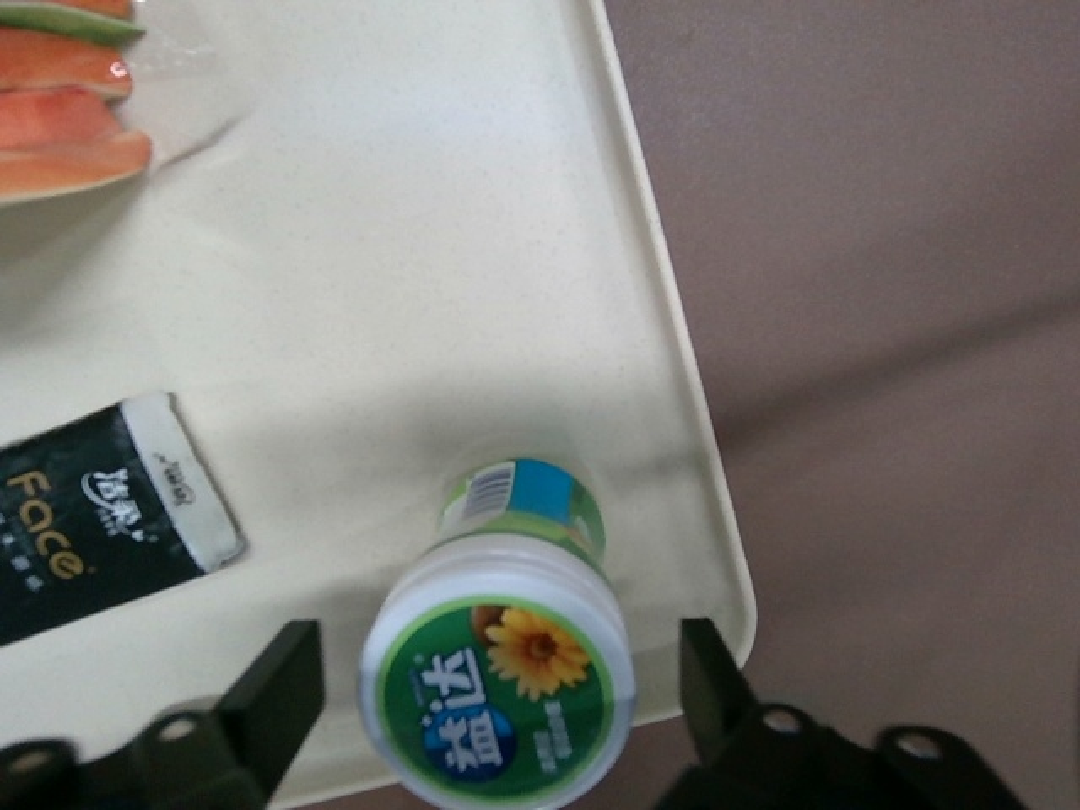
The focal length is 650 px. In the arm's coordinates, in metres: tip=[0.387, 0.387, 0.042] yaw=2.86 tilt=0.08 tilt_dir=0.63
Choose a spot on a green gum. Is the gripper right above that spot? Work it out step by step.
Green gum: pixel (498, 675)
Spot straight below the gripper: (506, 629)
Error right in the picture ≈ 0.002 m
Error up in the picture ≈ 0.010 m, ignoring height (the point only appears below the landing spot because of the viewpoint)
Picture right, in the arm's axes = (cos(yaw), sin(yaw)) = (cos(2.86), sin(2.86)) = (-0.961, 0.278)
Picture up, in the arm's axes = (-sin(yaw), cos(yaw)) = (-0.278, -0.961)
Move = error right · picture right + error up · picture up = 0.002 · (-0.961, 0.278) + 0.010 · (-0.278, -0.961) = (-0.005, -0.009) m
Goal = tip + move = (0.387, 0.387) + (-0.005, -0.009) = (0.382, 0.378) m
Distance to move = √((-0.005)² + (-0.009)²) = 0.010 m
Lined up (within 0.02 m)? 0.010 < 0.02, so yes
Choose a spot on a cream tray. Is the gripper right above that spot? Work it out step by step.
Cream tray: pixel (422, 253)
Spot straight below the gripper: (506, 629)
Error right in the picture ≈ -0.027 m
Error up in the picture ≈ 0.090 m
Picture right, in the arm's axes = (cos(yaw), sin(yaw)) = (cos(2.86), sin(2.86)) = (-0.961, 0.278)
Picture up, in the arm's axes = (-sin(yaw), cos(yaw)) = (-0.278, -0.961)
Move = error right · picture right + error up · picture up = -0.027 · (-0.961, 0.278) + 0.090 · (-0.278, -0.961) = (0.001, -0.094) m
Goal = tip + move = (0.387, 0.387) + (0.001, -0.094) = (0.388, 0.293) m
Distance to move = √(0.001² + (-0.094)²) = 0.094 m
Lined up (within 0.02 m)? 0.094 ≥ 0.02, so no
